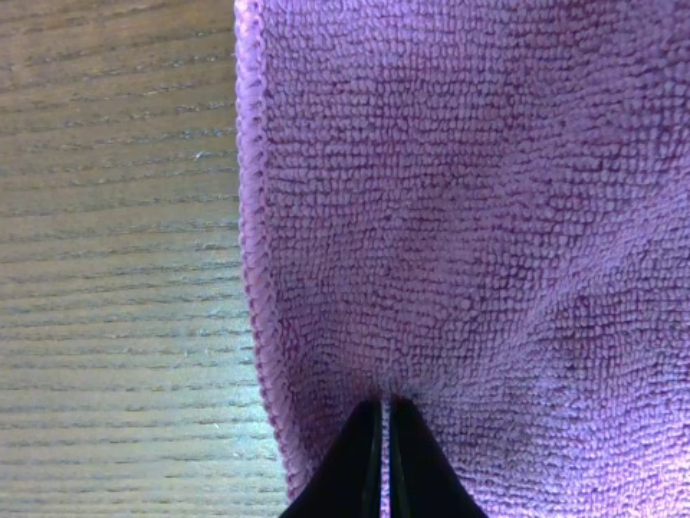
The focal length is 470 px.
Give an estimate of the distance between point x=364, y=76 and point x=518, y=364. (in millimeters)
58
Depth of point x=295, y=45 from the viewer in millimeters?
76
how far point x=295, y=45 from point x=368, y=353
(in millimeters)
55
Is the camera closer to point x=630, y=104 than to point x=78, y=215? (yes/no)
yes
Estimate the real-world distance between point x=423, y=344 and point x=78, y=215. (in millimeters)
69
